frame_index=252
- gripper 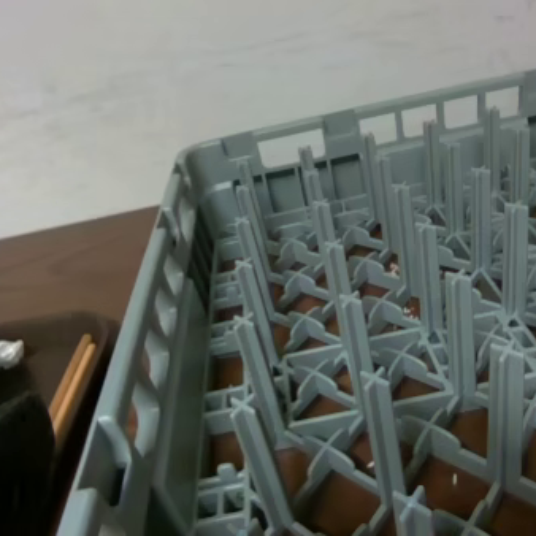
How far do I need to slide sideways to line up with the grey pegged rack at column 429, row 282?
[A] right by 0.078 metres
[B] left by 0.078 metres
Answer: [A]
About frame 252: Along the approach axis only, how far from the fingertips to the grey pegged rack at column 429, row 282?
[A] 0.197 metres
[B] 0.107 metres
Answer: [A]
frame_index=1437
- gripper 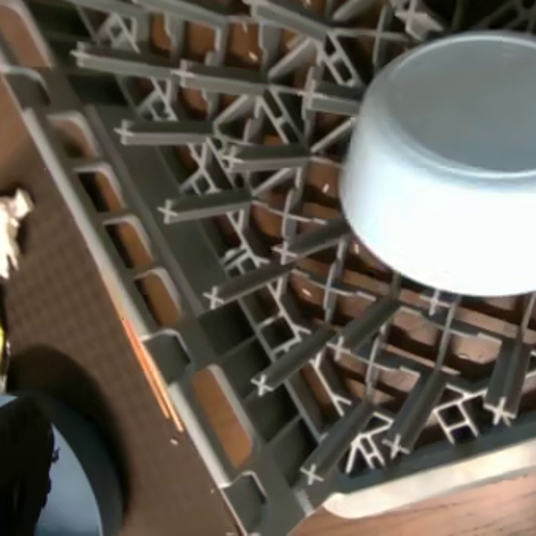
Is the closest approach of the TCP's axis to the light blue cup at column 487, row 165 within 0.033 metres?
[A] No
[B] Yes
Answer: [A]
